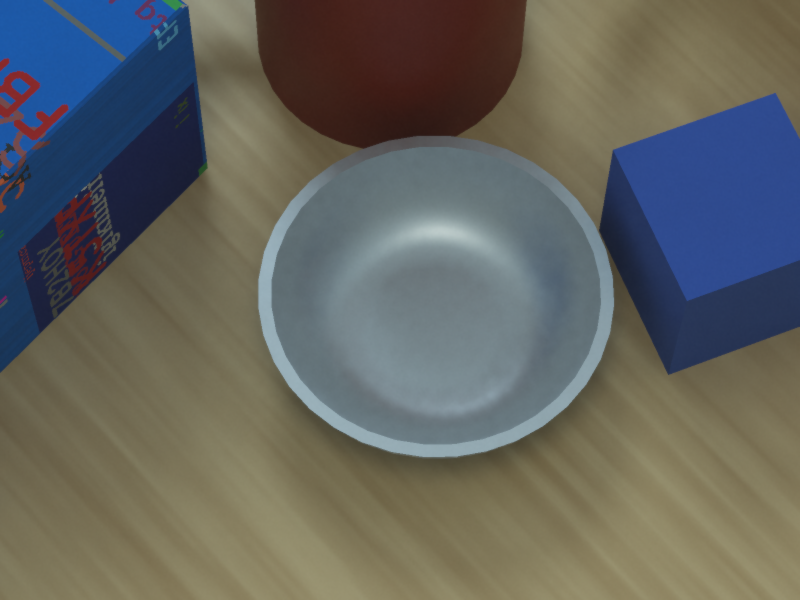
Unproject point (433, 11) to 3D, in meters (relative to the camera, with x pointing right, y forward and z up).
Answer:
(0.007, 0.589, 0.065)

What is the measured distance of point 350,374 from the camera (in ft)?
2.02

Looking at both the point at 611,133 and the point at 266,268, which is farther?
the point at 611,133

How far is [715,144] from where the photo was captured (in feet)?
1.97

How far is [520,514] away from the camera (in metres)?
0.60

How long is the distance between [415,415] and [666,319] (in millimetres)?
62

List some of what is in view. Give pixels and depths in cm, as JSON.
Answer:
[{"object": "cube", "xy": [709, 231], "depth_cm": 59.1}]

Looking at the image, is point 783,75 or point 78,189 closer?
point 78,189

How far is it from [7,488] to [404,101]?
0.426 feet

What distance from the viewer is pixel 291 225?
0.61 m

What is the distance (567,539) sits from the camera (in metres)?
0.60

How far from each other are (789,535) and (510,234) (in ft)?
0.32

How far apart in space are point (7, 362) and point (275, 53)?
9.8 centimetres

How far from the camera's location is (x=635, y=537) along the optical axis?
0.60 m

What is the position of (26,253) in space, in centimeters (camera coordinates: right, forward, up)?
(-8.3, 58.7, 1.0)

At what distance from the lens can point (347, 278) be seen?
2.050 feet

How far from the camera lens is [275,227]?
611mm

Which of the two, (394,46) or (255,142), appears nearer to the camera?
(394,46)
